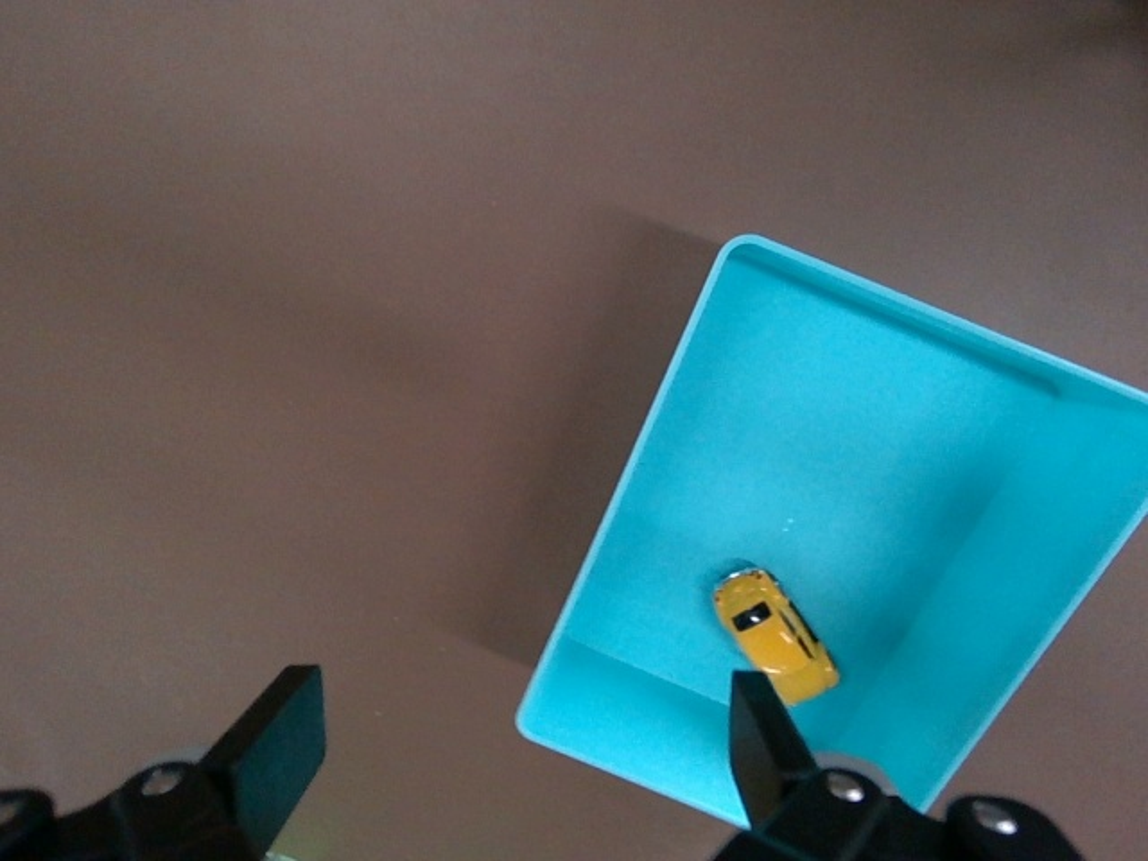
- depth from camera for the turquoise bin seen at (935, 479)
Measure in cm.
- 44.1 centimetres
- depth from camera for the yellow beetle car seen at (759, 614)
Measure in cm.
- 45.3 centimetres
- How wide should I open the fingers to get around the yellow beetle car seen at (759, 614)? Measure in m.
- 0.044 metres
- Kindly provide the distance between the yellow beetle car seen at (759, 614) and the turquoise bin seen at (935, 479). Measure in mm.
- 141 millimetres
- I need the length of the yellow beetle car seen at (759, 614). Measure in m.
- 0.097 metres
